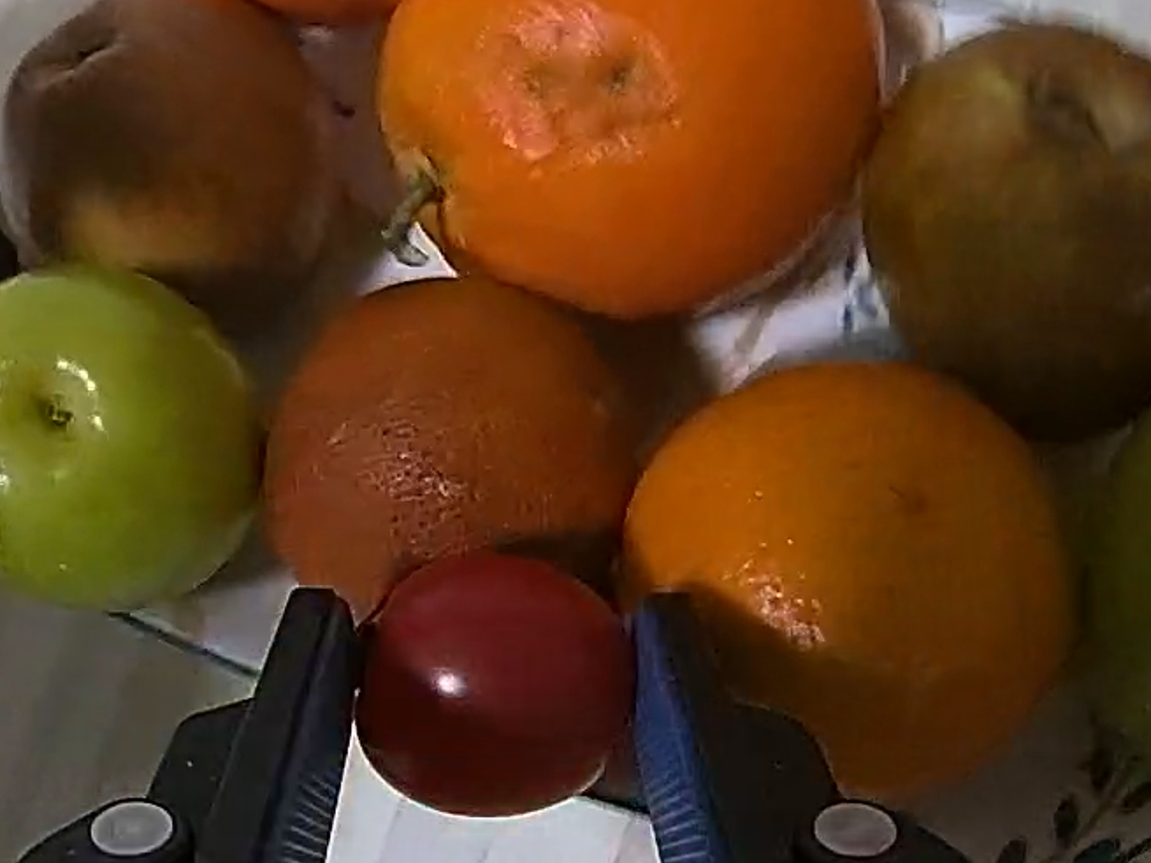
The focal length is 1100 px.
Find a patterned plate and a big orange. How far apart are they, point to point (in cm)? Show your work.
Patterned plate: at (1113, 821), depth ≈ 14.2 cm
Big orange: at (629, 74), depth ≈ 14.4 cm
Offset across the image ≈ 13.8 cm
Depth offset = 14.4 - 14.2 = 0.2 cm
Straight-line distance = sqrt(offset across the image^2 + depth offset^2) = sqrt(13.8^2 + 0.2^2) = 13.8 cm
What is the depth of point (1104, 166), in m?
0.134
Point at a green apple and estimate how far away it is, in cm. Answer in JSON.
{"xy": [85, 435], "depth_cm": 13.8}
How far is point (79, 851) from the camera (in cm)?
7.2
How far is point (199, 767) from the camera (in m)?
0.087
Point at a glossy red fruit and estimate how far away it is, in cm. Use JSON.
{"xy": [489, 689], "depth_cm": 10.6}
